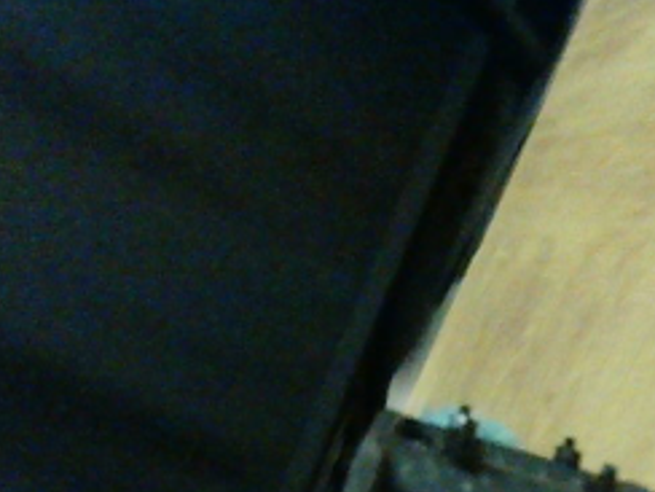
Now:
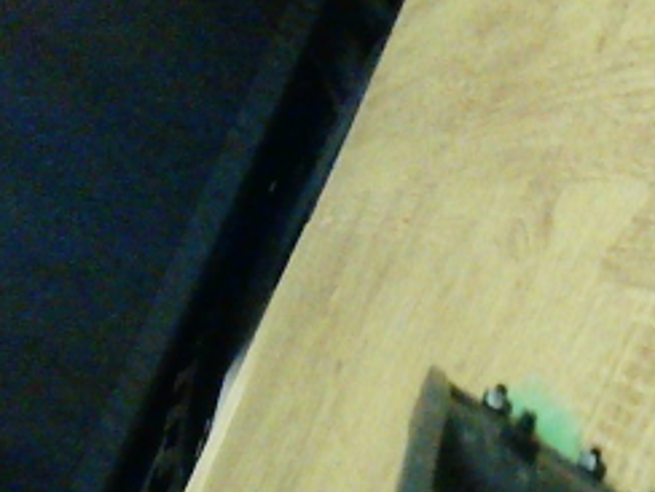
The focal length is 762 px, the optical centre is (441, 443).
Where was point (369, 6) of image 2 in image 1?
[530, 52]
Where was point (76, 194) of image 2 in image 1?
[277, 222]
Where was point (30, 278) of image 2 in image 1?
[237, 296]
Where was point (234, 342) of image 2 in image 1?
[401, 353]
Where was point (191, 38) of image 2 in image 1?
[377, 81]
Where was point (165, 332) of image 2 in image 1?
[344, 343]
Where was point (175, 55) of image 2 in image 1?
[363, 96]
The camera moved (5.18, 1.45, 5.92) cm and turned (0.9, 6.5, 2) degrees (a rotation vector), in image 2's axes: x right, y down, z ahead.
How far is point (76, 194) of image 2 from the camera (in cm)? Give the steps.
In image 1: (277, 222)
Lens distortion: too large to triangulate
Depth by eye ≈ 58.7 cm
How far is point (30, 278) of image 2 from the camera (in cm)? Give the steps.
In image 1: (237, 296)
Lens distortion: too large to triangulate
Depth by eye ≈ 58.2 cm
